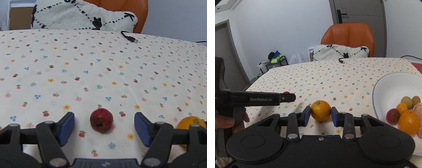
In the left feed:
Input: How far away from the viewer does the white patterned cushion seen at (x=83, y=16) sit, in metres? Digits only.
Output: 0.66
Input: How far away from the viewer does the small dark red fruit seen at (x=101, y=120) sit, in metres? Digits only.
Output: 0.16
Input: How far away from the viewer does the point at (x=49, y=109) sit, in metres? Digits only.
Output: 0.18
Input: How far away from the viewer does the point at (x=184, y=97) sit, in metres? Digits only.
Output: 0.24
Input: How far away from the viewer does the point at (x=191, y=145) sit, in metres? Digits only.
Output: 0.07
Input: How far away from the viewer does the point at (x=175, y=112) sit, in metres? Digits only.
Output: 0.21
